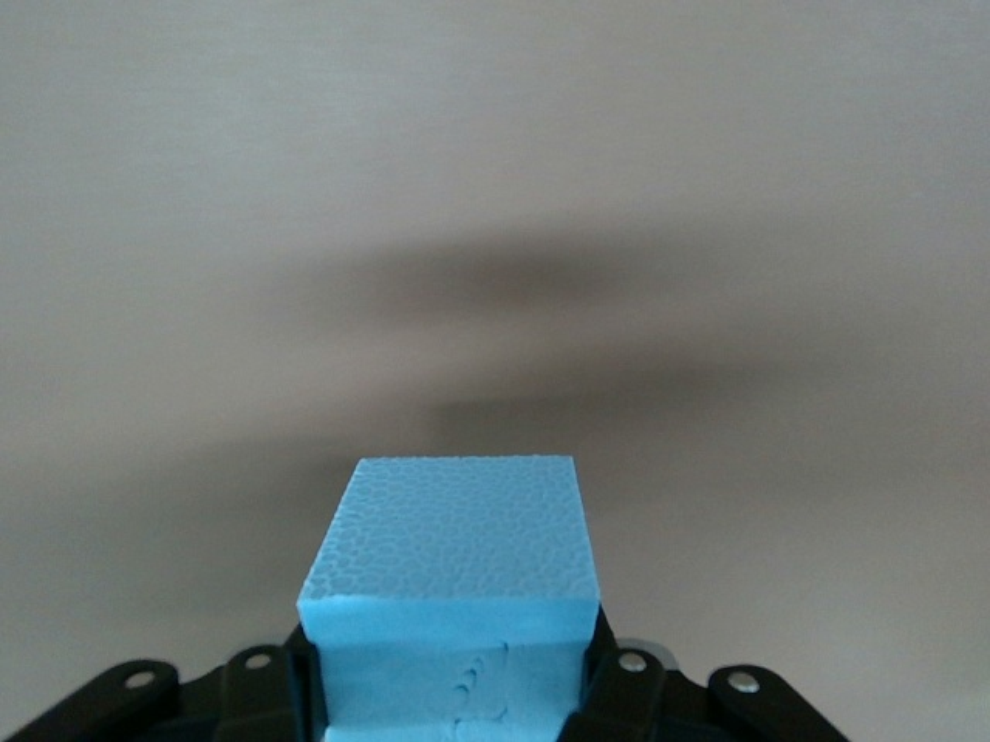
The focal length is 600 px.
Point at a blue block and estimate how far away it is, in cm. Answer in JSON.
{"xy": [449, 599], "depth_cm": 11.5}
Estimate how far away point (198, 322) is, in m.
0.219
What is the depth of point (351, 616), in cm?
11.6
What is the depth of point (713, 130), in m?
0.216
